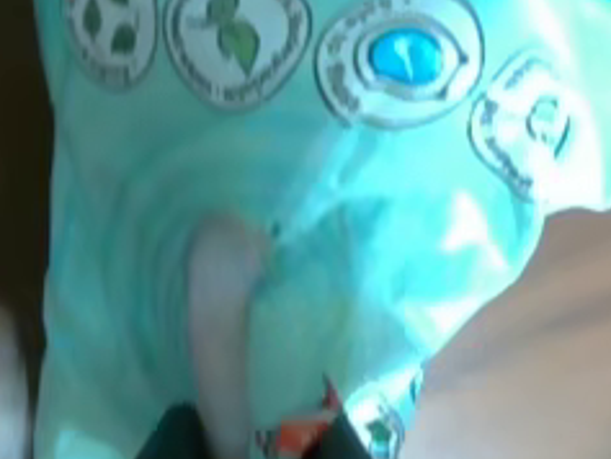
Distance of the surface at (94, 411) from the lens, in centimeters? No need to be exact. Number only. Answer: 10
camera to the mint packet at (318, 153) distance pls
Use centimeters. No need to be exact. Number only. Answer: 8
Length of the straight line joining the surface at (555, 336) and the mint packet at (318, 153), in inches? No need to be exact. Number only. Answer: 3
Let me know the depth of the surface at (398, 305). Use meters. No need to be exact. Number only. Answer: 0.08
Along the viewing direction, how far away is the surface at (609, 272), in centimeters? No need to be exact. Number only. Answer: 15
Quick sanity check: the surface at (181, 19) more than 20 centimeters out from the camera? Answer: No.
